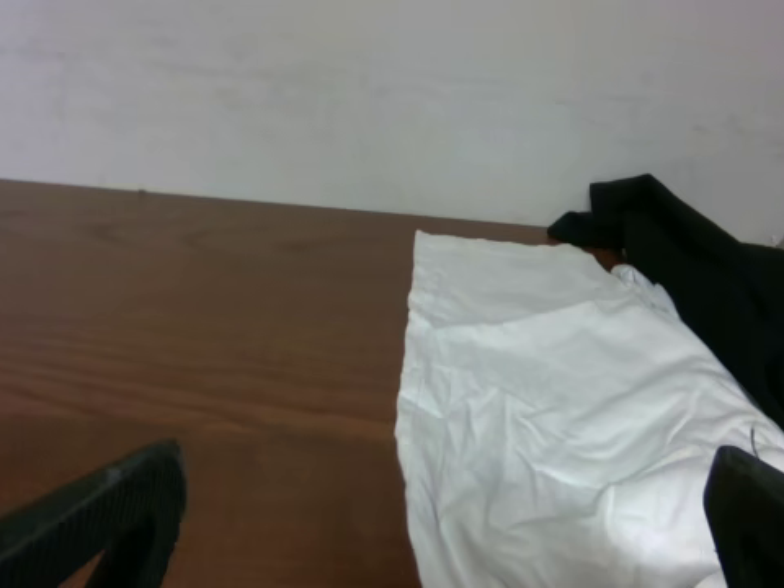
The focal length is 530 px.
If you were aiming the camera, would you swing it left or right to put the black garment at <757, 296> dead centre?
right

If this photo were placed immediately to the right of another photo, would the black garment at <757, 296> be closer to the join than to this photo's outer edge?
no

If this photo were placed immediately to the right of another photo, would the fabric at <572, 405> be closer to the join than to this photo's outer edge?
no

